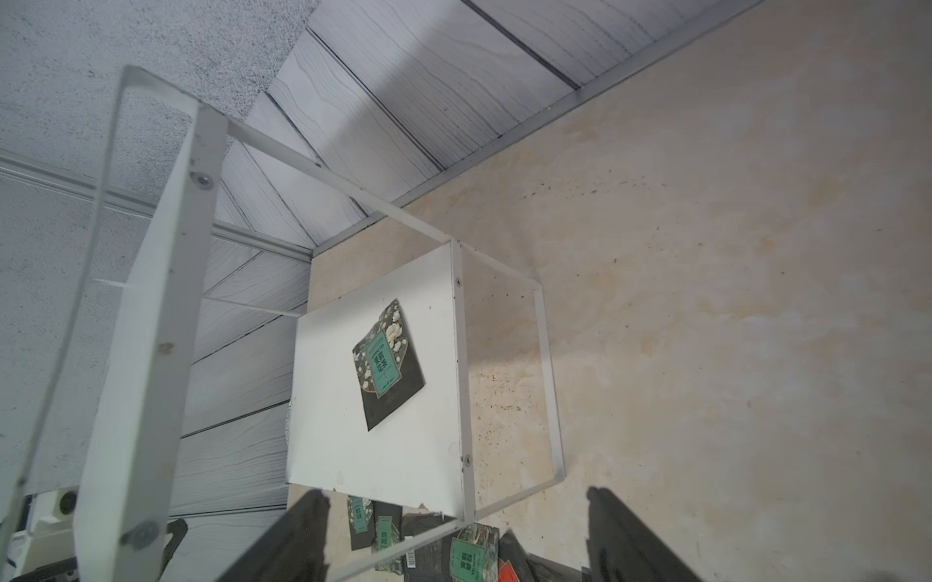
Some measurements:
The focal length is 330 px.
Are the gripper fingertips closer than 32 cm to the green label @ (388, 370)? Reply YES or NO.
YES
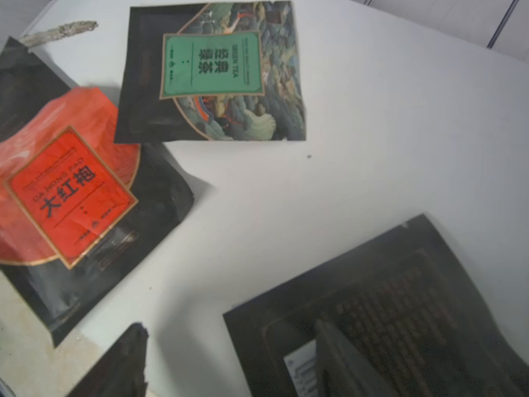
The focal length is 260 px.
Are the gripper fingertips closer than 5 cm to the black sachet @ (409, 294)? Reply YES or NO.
NO
